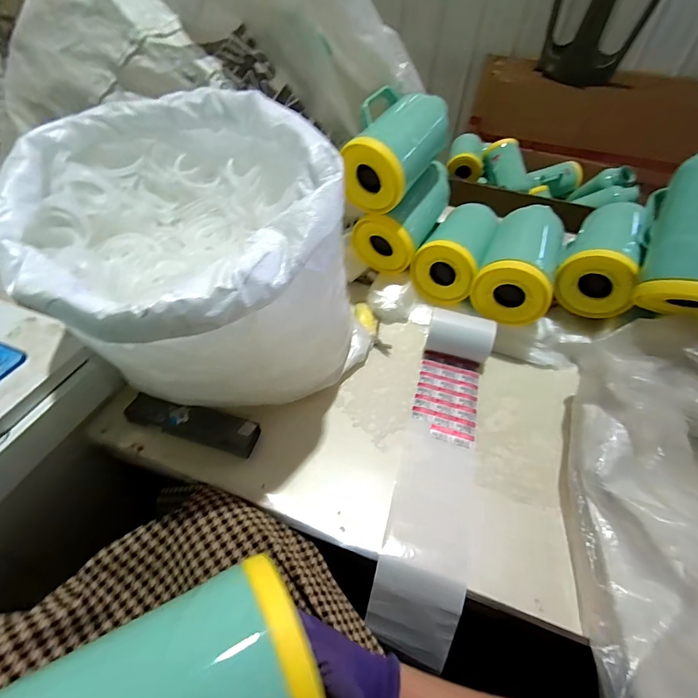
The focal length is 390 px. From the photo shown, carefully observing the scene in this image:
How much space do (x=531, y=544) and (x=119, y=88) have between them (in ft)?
3.053

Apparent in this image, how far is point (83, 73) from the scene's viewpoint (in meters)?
0.624

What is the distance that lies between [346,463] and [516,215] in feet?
1.942

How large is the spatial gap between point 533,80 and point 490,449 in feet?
6.333

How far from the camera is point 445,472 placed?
57.1cm

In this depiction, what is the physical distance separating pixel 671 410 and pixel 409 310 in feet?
1.461

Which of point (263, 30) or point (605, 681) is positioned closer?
point (605, 681)

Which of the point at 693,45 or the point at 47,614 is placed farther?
the point at 693,45

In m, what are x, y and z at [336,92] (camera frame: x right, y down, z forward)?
(-0.022, -0.462, 0.699)

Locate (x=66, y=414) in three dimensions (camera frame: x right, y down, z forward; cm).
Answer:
(-38.5, 9.0, 52.9)

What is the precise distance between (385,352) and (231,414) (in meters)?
0.296

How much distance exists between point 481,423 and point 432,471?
0.429 feet

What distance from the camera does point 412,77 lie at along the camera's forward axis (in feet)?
2.465

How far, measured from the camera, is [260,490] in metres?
0.536

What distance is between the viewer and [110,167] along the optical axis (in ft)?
1.649

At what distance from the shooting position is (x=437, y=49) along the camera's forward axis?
214.1 centimetres

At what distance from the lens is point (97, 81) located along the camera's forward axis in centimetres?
62.5

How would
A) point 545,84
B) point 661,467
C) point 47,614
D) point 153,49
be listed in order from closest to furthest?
point 47,614, point 661,467, point 153,49, point 545,84

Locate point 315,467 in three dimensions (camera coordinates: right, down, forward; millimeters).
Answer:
(-49, 172, 563)

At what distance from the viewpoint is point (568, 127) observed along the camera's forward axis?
5.288ft

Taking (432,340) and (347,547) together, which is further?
(432,340)

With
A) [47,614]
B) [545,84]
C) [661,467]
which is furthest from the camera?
[545,84]

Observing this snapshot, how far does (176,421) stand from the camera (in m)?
0.568
